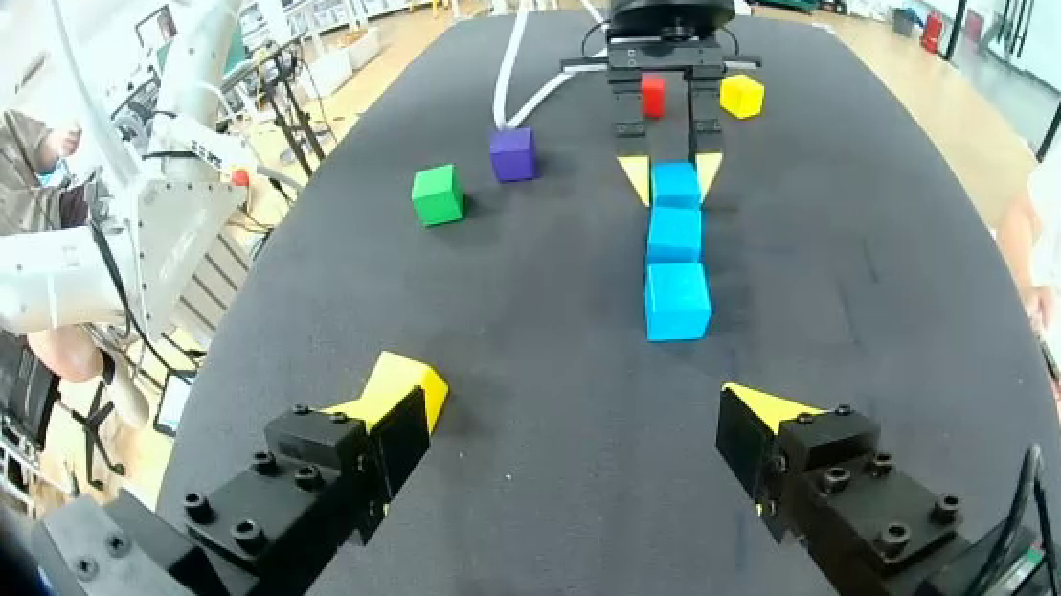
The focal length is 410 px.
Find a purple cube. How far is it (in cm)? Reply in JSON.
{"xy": [512, 146], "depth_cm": 28.9}
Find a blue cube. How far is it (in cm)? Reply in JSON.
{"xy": [678, 299], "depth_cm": 19.5}
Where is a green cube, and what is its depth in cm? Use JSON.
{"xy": [435, 186], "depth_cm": 26.5}
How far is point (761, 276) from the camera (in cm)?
23.5
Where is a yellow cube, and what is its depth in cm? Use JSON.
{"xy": [742, 94], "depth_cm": 33.6}
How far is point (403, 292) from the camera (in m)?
0.245
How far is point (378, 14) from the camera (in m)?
3.635
